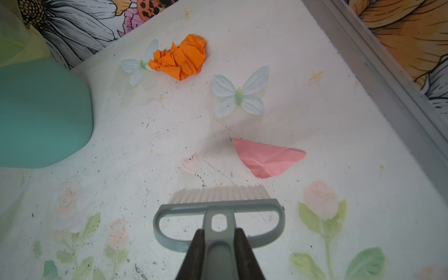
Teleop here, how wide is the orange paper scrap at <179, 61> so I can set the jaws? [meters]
roughly 0.098 m
